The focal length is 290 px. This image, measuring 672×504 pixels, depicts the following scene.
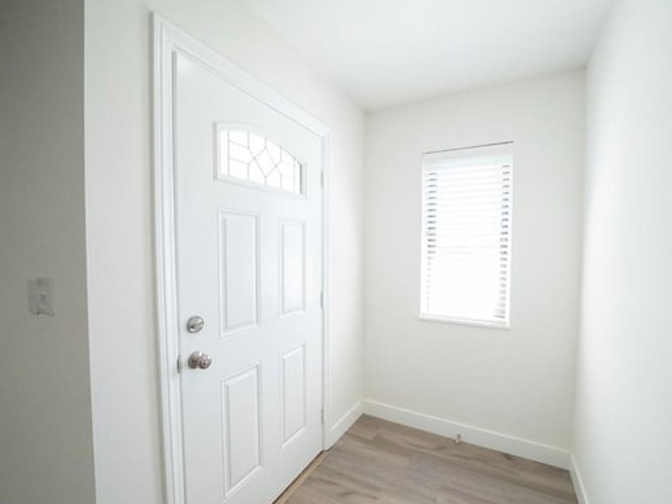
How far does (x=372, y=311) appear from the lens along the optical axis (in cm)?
239

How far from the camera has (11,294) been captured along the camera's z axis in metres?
1.34

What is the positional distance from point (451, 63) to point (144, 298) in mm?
1999

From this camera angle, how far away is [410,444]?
1.98 meters

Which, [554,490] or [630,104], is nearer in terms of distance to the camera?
[630,104]

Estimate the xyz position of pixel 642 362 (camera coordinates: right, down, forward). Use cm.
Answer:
(103, 37, 83)

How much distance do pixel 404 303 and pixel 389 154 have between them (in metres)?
1.20

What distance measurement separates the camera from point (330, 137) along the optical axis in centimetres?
201

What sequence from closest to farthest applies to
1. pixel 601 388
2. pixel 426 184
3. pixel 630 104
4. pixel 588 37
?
pixel 630 104 → pixel 601 388 → pixel 588 37 → pixel 426 184

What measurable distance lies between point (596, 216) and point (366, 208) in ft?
4.98

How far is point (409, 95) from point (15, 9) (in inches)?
76.7

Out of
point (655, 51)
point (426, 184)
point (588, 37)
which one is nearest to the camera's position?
point (655, 51)

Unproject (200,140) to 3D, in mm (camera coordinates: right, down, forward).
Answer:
(-529, -447, 1242)

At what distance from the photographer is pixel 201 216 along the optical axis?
4.08 feet

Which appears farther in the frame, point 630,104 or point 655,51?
point 630,104

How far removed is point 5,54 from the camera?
4.25 ft

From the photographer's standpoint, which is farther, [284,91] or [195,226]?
[284,91]

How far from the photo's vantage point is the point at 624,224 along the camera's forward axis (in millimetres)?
1012

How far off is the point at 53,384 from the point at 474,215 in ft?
7.54

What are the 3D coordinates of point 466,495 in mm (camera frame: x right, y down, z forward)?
(759, 1399, 1516)

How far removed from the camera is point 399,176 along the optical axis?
225cm

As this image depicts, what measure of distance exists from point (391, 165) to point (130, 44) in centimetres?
167

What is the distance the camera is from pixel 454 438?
1995 millimetres
